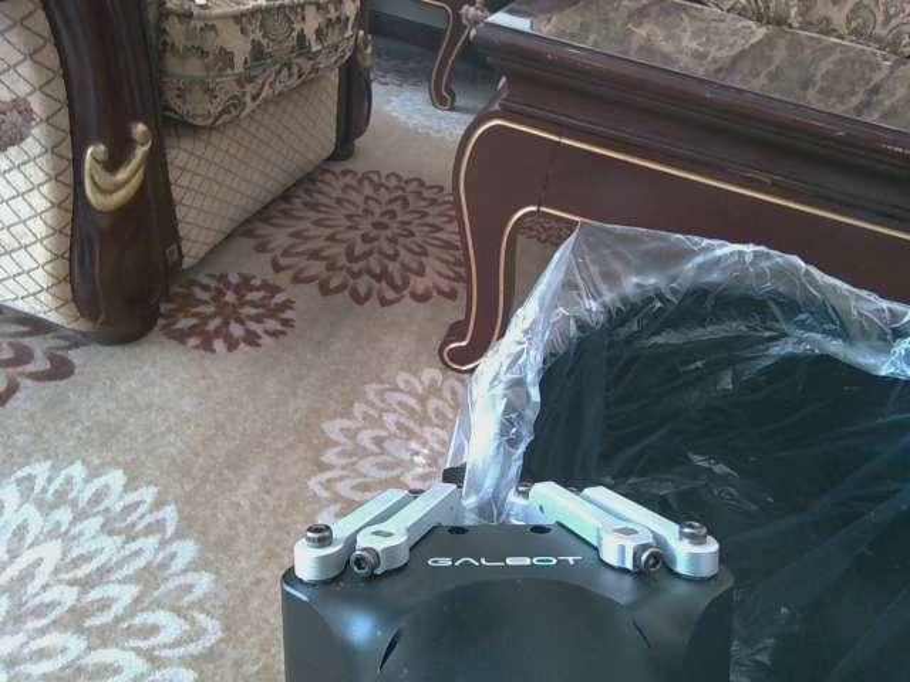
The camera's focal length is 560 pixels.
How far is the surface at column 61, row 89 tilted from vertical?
about 2°
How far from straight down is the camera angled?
about 51°
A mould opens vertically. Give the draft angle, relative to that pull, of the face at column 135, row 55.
about 3°
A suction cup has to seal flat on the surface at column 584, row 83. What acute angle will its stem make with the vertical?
about 53°
